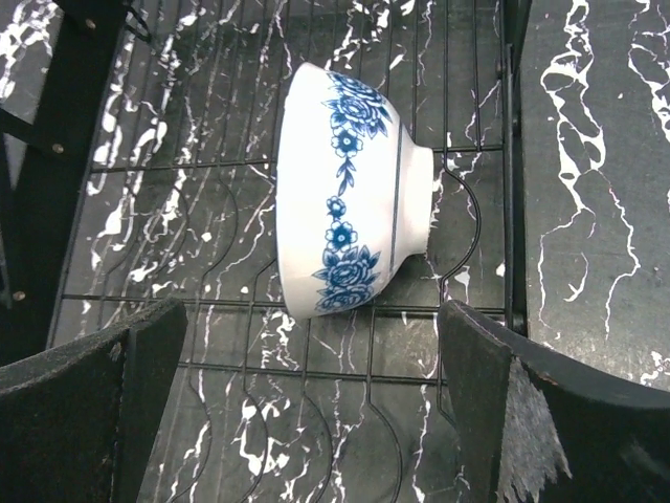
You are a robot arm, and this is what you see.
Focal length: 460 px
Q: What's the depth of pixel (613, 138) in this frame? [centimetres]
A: 25.5 centimetres.
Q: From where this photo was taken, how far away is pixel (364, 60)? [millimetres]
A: 312 millimetres.
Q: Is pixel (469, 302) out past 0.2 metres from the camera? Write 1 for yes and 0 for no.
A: 1
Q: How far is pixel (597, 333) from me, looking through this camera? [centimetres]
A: 23.2 centimetres.
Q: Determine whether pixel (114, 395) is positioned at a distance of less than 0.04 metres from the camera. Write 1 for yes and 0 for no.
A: 0
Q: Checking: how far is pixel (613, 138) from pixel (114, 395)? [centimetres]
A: 27.5 centimetres.
